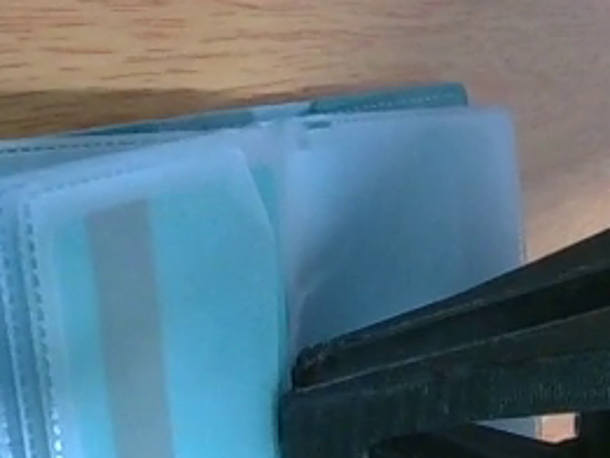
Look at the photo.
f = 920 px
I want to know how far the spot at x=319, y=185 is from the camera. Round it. 17 centimetres
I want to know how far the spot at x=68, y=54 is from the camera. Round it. 13 centimetres
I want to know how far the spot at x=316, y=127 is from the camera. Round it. 17 centimetres
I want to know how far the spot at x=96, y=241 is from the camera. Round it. 12 centimetres
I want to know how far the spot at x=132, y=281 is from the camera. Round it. 13 centimetres
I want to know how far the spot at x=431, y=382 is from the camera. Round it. 15 centimetres
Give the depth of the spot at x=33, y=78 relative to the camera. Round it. 13 centimetres
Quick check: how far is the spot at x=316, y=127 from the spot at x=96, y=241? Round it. 6 centimetres
